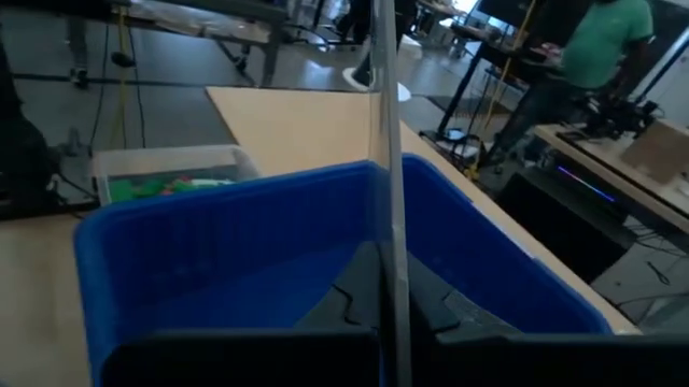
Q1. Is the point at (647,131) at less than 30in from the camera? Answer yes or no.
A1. no

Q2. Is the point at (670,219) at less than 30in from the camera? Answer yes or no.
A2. no

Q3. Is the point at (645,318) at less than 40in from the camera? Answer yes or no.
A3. no

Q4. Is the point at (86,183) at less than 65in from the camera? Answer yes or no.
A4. yes

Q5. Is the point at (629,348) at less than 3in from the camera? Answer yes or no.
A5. yes

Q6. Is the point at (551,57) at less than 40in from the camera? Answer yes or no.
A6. no

